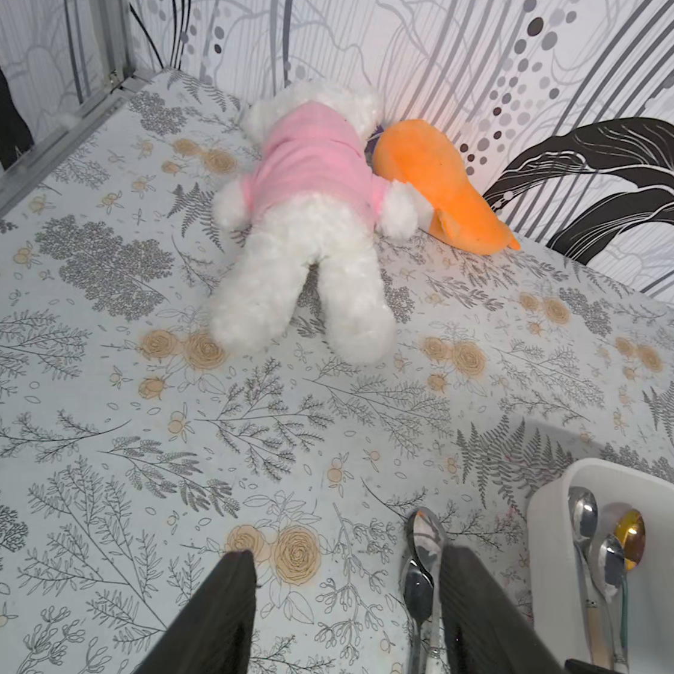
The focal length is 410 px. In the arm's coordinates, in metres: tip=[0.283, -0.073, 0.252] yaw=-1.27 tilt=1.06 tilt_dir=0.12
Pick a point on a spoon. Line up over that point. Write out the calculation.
Spoon: pixel (416, 582)
Where the gripper would land: (241, 595)
Error right in the image ≈ 0.137 m
Error up in the image ≈ 0.009 m
Image right, in the arm's axes = (cos(yaw), sin(yaw)) = (cos(-1.27), sin(-1.27)) = (0.296, -0.955)
Image up, in the arm's axes = (-sin(yaw), cos(yaw)) = (0.955, 0.296)
Move = error right × image right + error up × image up = 0.137 × (0.296, -0.955) + 0.009 × (0.955, 0.296) = (0.049, -0.128) m
Goal = tip + move = (0.283, -0.073) + (0.049, -0.128) = (0.332, -0.201) m
Length of the move = √(0.049² + (-0.128)²) = 0.137 m
Lined up before moving (within 0.02 m)? 0.137 ≥ 0.02, so no
